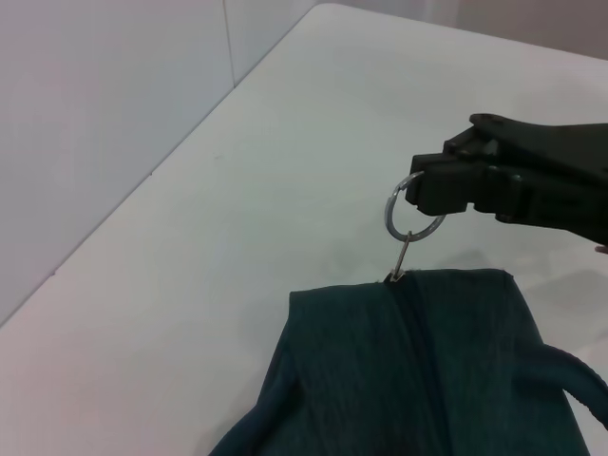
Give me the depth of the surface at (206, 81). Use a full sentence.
The distance between the lens and the surface at (206, 81) is 57.2 centimeters.
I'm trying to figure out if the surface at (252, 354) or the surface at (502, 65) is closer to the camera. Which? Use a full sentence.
The nearer to the camera, of the surface at (252, 354) and the surface at (502, 65), is the surface at (252, 354).
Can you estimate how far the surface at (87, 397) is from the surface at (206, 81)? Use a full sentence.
In the real scene, the surface at (206, 81) and the surface at (87, 397) are separated by 31.8 centimeters, point to point.
